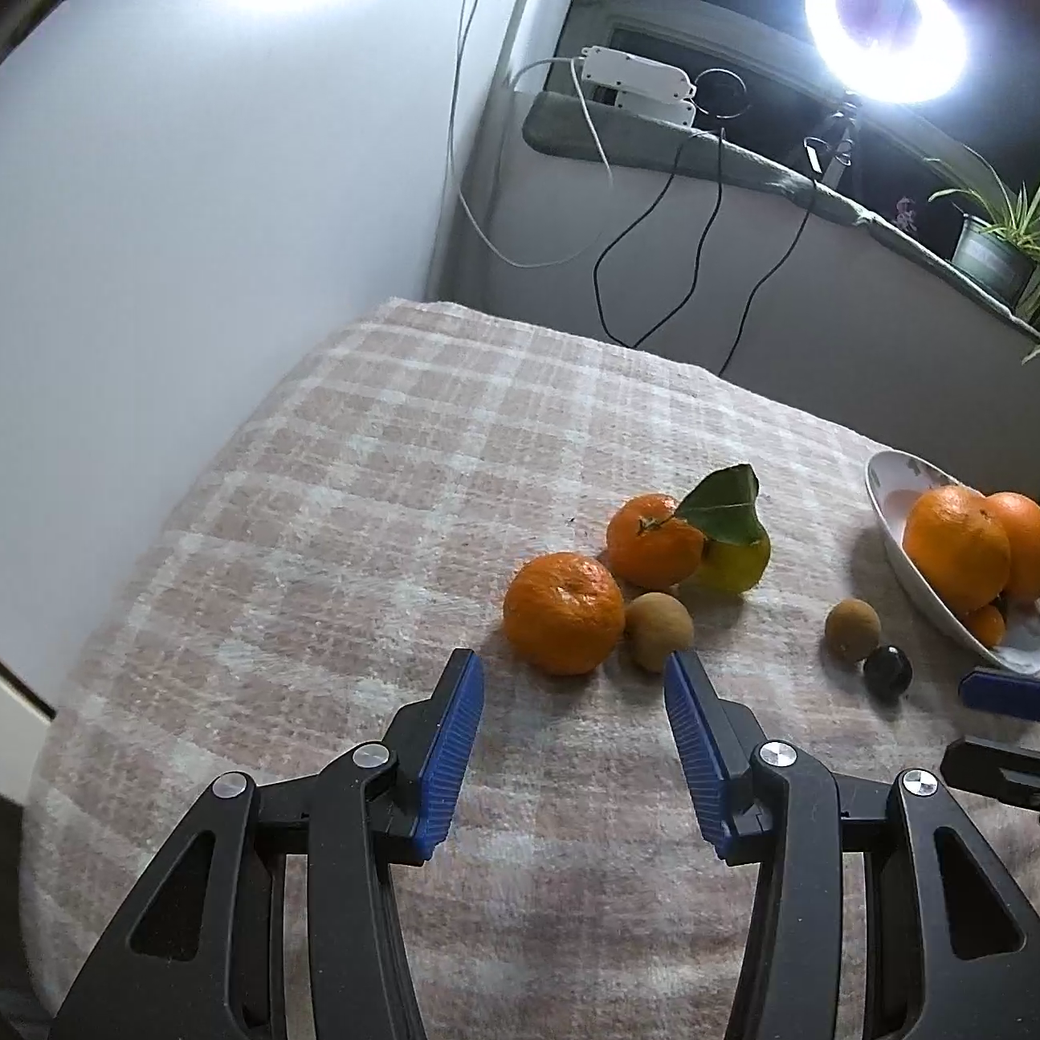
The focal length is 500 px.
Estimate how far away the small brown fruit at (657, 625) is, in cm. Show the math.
True span ~ 2.4 cm
Opposite edges: (629, 651), (682, 604)
Span in the image = sqrt((682 - 629)**2 + (651 - 604)**2) = 71 px
Depth = focal length * true span / span in the image = 500 * 2.4 / 71 = 16.9 cm
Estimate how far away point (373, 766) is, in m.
0.074
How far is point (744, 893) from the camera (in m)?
0.115
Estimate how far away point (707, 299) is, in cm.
54.8
